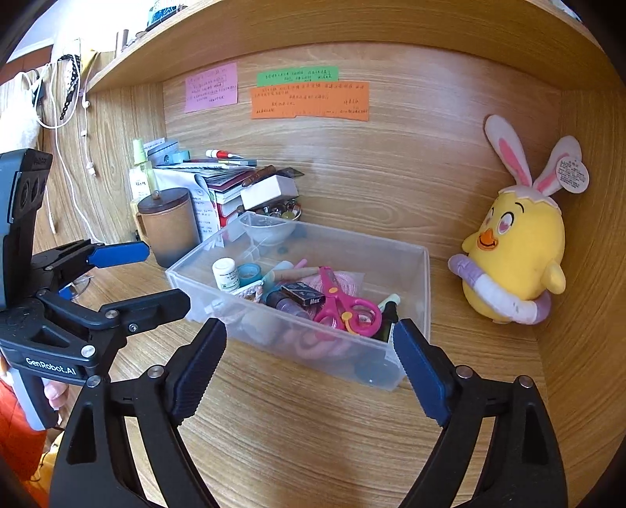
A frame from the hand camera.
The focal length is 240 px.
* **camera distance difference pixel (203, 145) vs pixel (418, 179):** 11 cm
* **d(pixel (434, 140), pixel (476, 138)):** 7 cm
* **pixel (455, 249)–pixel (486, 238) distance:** 12 cm
